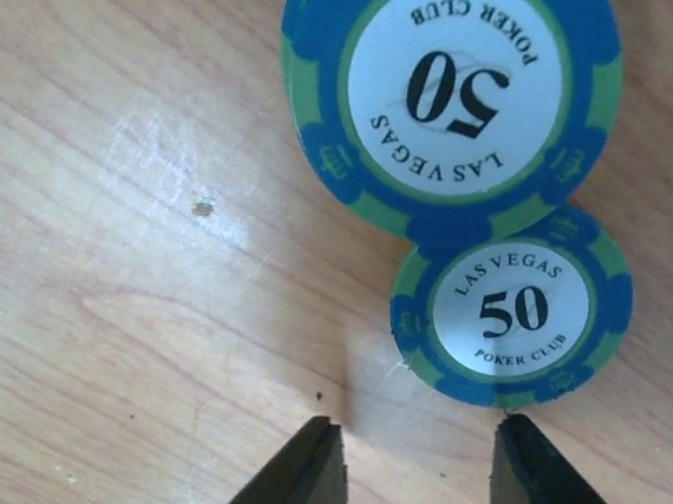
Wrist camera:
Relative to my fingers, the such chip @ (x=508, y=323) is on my right.
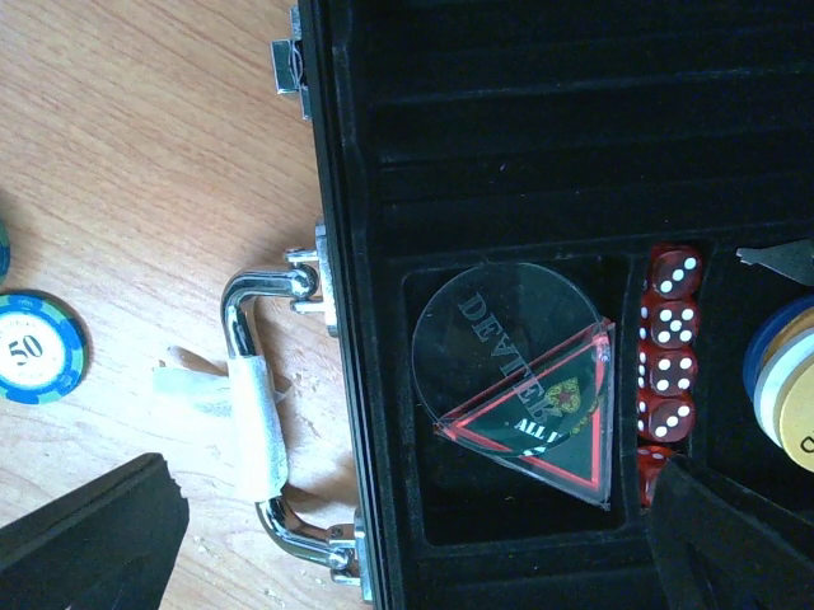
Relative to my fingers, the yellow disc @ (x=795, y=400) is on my right.
